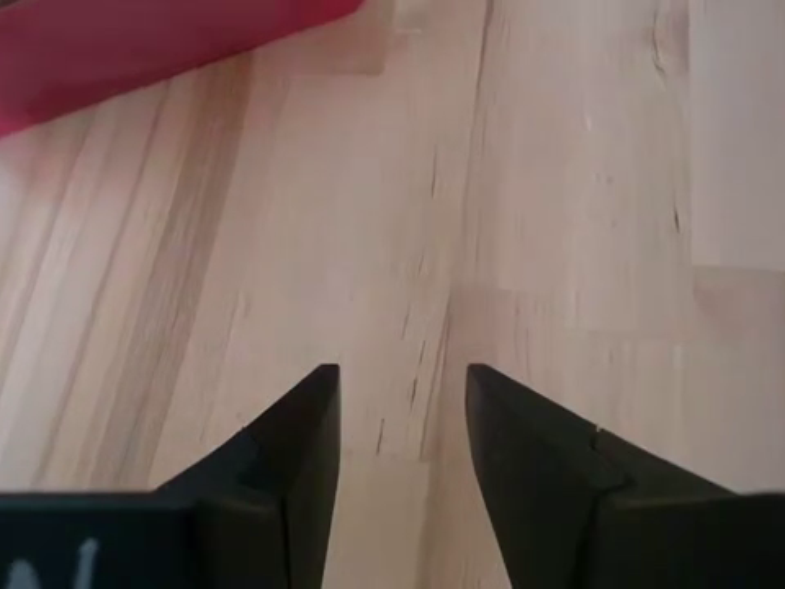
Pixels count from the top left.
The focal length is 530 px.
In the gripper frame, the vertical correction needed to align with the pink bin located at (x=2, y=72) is three inches up.
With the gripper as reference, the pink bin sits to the left.
